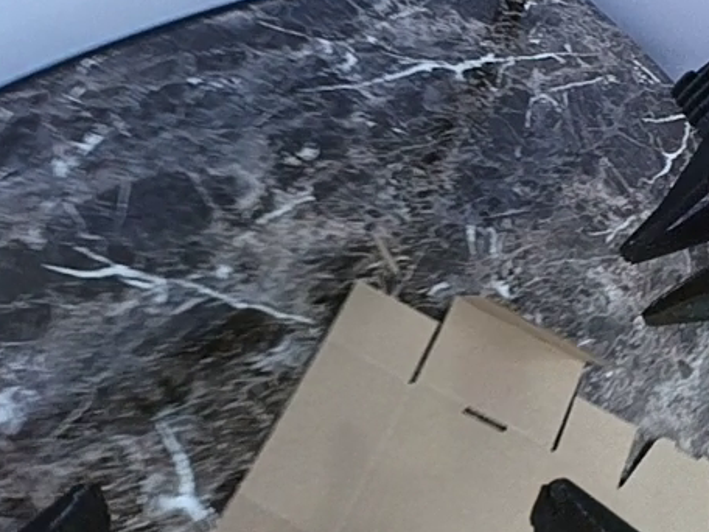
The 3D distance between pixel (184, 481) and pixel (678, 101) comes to 28.9 cm.
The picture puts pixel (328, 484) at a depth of 27.8 cm.
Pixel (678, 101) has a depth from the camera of 16.1 cm.
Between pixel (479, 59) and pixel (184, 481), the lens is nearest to pixel (184, 481).
